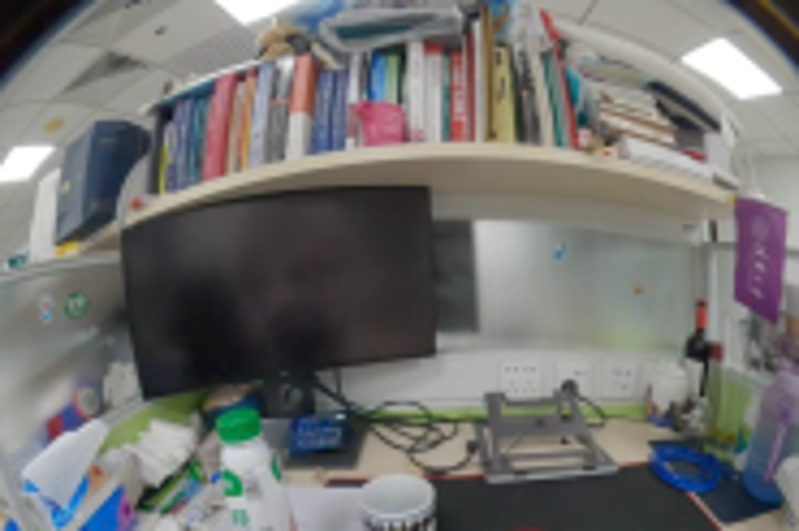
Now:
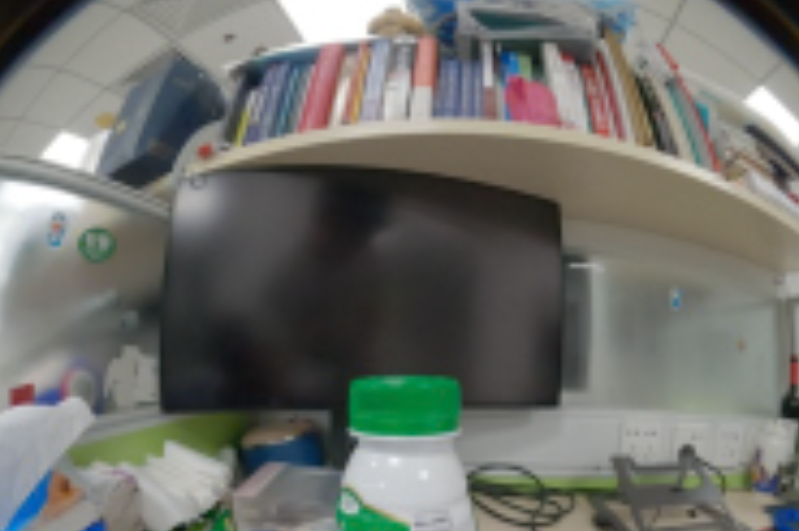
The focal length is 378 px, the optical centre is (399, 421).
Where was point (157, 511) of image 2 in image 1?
[152, 471]
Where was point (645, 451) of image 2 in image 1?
[525, 385]
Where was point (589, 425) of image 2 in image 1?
[471, 366]
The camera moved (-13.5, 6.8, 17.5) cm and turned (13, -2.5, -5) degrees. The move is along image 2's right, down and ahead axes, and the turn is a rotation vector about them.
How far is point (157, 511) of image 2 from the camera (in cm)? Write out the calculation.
Same point in image 1: (152, 471)
Lens distortion: too large to triangulate
Depth: about 31.3 cm
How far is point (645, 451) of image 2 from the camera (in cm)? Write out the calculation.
Same point in image 1: (525, 385)
Lens distortion: too large to triangulate
Depth: about 55.6 cm
